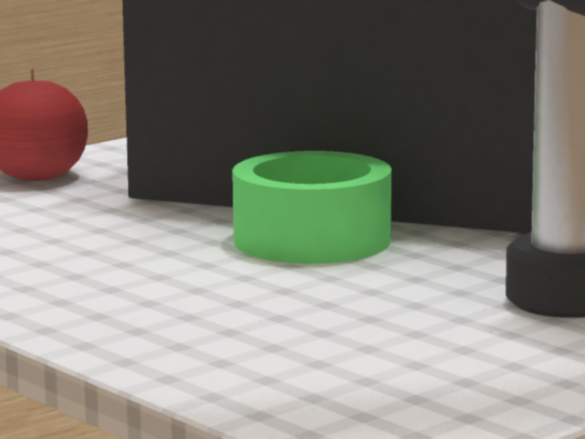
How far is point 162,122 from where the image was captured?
142.0 centimetres

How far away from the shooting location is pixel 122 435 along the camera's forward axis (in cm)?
107.8

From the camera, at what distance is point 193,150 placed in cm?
141.7

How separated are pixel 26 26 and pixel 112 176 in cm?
449.2

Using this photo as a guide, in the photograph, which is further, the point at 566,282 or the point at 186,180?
the point at 186,180

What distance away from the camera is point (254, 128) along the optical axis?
139.7 centimetres

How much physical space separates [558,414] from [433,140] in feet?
1.16

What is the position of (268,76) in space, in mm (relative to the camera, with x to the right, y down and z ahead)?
(-16, -96, 1384)

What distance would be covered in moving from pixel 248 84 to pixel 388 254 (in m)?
0.17

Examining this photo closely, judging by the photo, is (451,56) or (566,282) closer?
(566,282)

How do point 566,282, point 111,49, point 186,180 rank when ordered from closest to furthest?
1. point 566,282
2. point 186,180
3. point 111,49

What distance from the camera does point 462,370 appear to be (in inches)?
43.29

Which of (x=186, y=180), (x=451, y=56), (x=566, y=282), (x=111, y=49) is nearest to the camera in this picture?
(x=566, y=282)

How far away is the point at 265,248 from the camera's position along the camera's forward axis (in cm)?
130.1

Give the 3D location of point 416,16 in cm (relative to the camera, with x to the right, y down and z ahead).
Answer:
(8.0, -13.1, 133.7)

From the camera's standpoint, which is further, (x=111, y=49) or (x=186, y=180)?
(x=111, y=49)

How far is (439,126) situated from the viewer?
1.35 metres

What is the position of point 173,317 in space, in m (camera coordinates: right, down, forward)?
(-0.069, 0.057, 1.191)

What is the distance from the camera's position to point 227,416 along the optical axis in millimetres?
1037

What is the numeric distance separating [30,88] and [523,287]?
451 millimetres

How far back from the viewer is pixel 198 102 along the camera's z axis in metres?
1.41

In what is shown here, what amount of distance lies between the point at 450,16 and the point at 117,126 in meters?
3.39

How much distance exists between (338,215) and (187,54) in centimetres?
18.5
